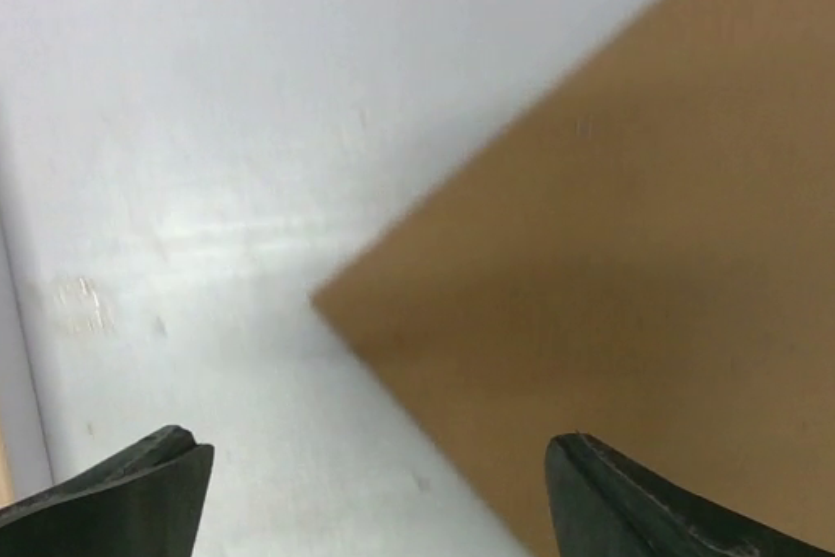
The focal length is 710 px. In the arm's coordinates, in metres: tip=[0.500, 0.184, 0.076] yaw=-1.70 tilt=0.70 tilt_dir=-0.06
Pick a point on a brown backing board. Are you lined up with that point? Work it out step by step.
Brown backing board: at (739, 274)
Where the gripper would land if it went straight down: (388, 381)
Error right in the image ≈ 0.101 m
Error up in the image ≈ 0.032 m
Image right, in the arm's axes = (cos(yaw), sin(yaw)) = (cos(-1.70), sin(-1.70)) = (-0.129, -0.992)
Image up, in the arm's axes = (-sin(yaw), cos(yaw)) = (0.992, -0.129)
Move = error right * image right + error up * image up = 0.101 * (-0.129, -0.992) + 0.032 * (0.992, -0.129) = (0.019, -0.104) m
Target = tip + move = (0.500, 0.184) + (0.019, -0.104) = (0.519, 0.080) m
Distance to move = sqrt(0.019^2 + (-0.104)^2) = 0.106 m
Lined up (within 0.02 m)? 0.106 >= 0.02, so no
